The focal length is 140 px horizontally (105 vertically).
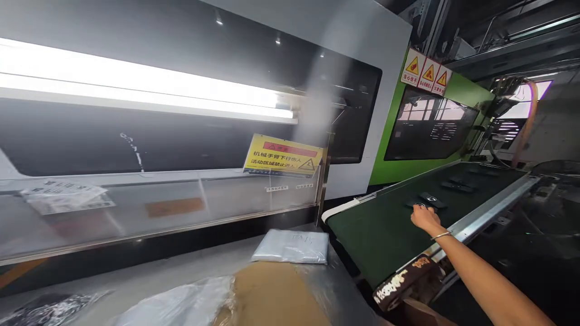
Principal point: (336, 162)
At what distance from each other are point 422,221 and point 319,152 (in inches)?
19.83

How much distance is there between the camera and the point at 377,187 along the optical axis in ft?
3.29

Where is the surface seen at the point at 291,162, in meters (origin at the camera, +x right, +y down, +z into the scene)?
(-0.196, 0.001, 0.627)

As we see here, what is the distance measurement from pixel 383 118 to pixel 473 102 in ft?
3.25

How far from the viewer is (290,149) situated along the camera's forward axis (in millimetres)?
601

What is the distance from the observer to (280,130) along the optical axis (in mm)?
783

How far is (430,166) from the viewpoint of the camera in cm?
113.3

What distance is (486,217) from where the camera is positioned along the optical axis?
21.38 inches

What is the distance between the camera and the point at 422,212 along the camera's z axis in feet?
1.47

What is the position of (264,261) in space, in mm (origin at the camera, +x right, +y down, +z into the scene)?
(-308, 561, 616)

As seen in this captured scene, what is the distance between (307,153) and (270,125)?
34.8 centimetres

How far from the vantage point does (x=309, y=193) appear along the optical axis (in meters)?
0.77

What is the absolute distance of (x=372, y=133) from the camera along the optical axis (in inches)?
30.99

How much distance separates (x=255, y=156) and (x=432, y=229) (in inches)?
25.81

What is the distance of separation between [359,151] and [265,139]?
477 mm

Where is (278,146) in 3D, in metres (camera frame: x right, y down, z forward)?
(-0.233, -0.085, 0.573)

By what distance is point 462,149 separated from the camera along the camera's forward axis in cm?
146.1

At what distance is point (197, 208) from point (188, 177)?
181mm
